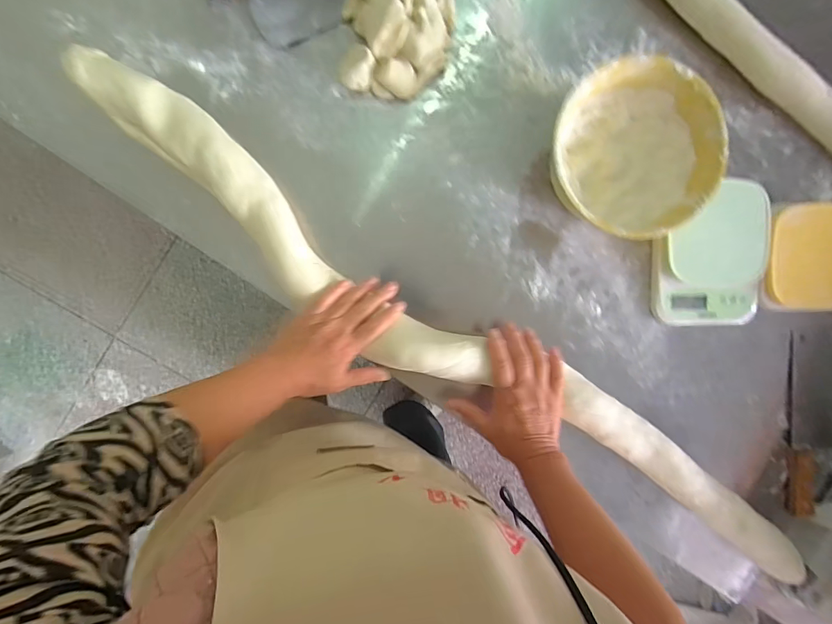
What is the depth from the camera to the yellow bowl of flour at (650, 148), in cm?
54.2
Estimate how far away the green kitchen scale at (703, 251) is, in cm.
58.9
